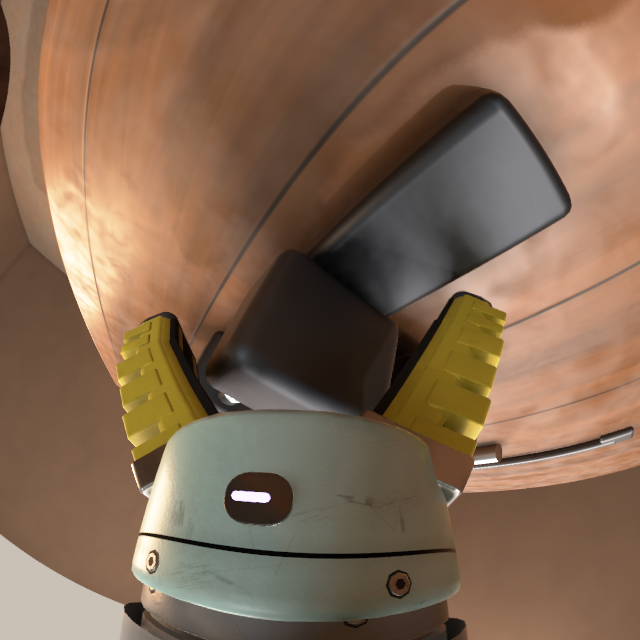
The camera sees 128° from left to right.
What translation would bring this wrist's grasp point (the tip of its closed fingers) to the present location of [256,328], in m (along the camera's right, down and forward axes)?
(-0.016, -0.002, -0.026)

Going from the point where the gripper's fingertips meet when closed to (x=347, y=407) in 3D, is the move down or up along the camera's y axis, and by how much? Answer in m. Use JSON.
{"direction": "down", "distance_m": 0.027}

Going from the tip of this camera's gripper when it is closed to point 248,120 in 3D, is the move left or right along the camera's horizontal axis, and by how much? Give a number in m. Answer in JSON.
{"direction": "left", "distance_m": 0.025}

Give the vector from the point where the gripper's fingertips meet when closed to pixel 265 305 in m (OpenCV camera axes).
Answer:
(-0.014, -0.010, -0.021)

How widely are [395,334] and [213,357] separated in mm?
81

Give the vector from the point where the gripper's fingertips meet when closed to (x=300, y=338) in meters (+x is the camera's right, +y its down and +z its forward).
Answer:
(-0.002, 0.002, -0.019)

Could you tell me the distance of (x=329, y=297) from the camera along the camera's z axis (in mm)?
115

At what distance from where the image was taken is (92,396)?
2081mm

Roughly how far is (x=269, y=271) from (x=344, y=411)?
0.061 m

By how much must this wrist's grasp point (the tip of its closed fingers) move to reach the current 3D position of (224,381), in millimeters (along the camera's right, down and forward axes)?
(-32, 19, -15)

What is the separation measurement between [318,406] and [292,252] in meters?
0.061

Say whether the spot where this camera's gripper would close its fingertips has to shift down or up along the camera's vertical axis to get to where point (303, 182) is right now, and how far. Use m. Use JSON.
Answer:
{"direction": "up", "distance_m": 0.065}

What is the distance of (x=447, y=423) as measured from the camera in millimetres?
62

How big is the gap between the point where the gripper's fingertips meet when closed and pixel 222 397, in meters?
0.126

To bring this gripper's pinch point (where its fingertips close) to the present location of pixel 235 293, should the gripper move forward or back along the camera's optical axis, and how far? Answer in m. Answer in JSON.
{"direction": "forward", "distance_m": 0.079}

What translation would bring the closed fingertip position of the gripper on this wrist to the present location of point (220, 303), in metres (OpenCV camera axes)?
(-0.073, -0.017, 0.095)

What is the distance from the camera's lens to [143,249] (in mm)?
188

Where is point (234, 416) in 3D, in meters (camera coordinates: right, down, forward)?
(-0.014, 0.016, 0.045)

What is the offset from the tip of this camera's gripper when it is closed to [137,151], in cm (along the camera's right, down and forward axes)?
(-9.8, -9.9, 0.0)

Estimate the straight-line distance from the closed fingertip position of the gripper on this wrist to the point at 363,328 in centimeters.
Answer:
2.3
